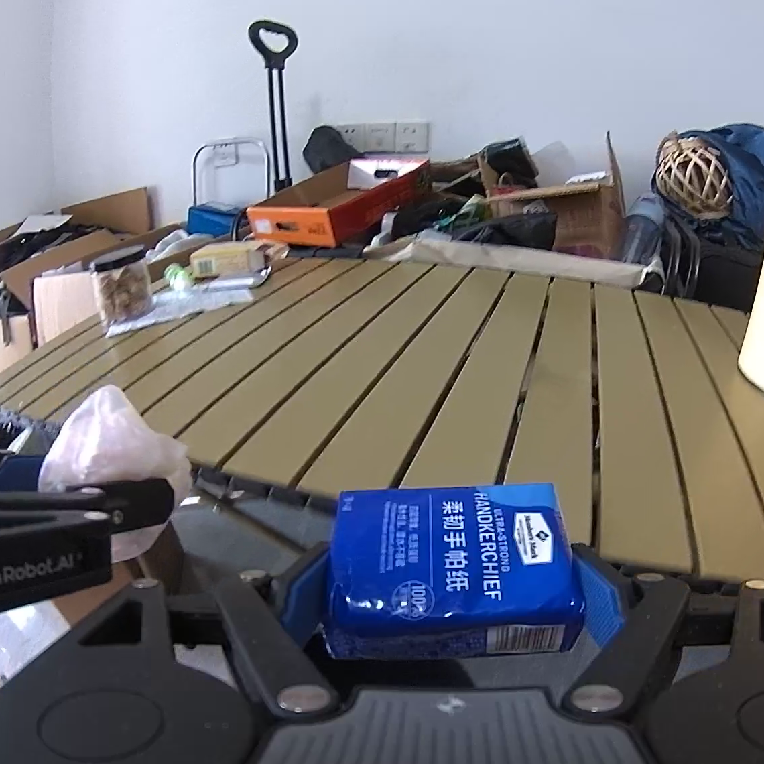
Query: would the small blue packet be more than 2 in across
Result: yep
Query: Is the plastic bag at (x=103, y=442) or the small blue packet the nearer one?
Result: the small blue packet
